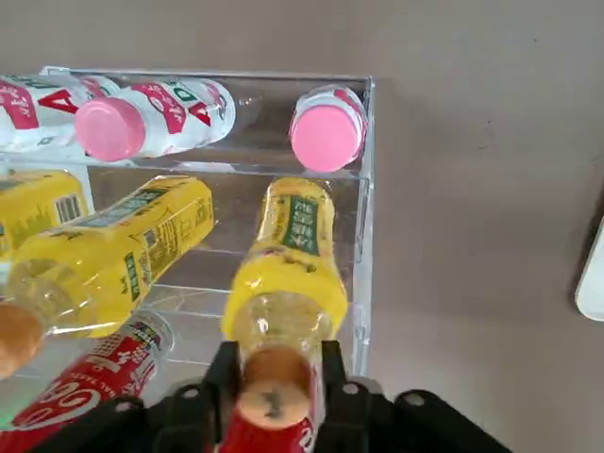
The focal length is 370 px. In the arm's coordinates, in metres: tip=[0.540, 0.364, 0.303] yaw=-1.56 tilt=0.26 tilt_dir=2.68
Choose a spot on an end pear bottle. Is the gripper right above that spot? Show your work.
End pear bottle: at (288, 274)
Going straight down, the gripper lands at: (283, 356)
Error right in the picture ≈ -0.002 m
Error up in the picture ≈ 0.023 m
Picture right, in the arm's axes = (cos(yaw), sin(yaw)) = (cos(-1.56), sin(-1.56)) = (0.011, -1.000)
Picture up, in the arm's axes = (-sin(yaw), cos(yaw)) = (1.000, 0.011)
Move = error right × picture right + error up × picture up = -0.002 × (0.011, -1.000) + 0.023 × (1.000, 0.011) = (0.023, 0.002) m
Target = tip + move = (0.540, 0.364) + (0.023, 0.002) = (0.563, 0.366) m
Length of the move = √(0.023² + 0.002²) = 0.023 m
Lined up (within 0.02 m)? 0.023 ≥ 0.02, so no
